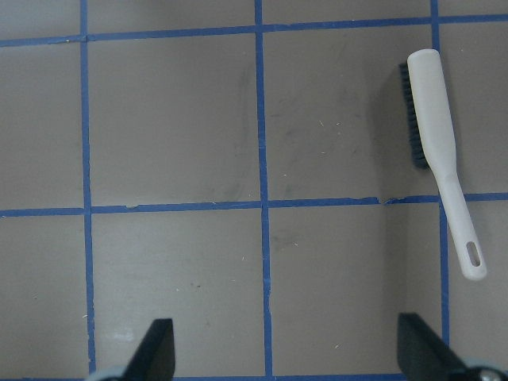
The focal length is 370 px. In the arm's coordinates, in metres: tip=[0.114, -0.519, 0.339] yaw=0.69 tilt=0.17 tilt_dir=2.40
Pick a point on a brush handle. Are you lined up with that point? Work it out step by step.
Brush handle: pixel (466, 242)
Spot straight below the gripper: (273, 250)
Error right in the image ≈ 0.213 m
Error up in the image ≈ 0.012 m
Image right, in the arm's axes = (cos(yaw), sin(yaw)) = (cos(0.69), sin(0.69)) = (0.771, 0.637)
Image up, in the arm's axes = (-sin(yaw), cos(yaw)) = (-0.637, 0.771)
Move = error right × image right + error up × image up = 0.213 × (0.771, 0.637) + 0.012 × (-0.637, 0.771) = (0.157, 0.145) m
Target = tip + move = (0.114, -0.519) + (0.157, 0.145) = (0.271, -0.374) m
Length of the move = √(0.157² + 0.145²) = 0.214 m
Lined up (within 0.02 m)? 0.214 ≥ 0.02, so no
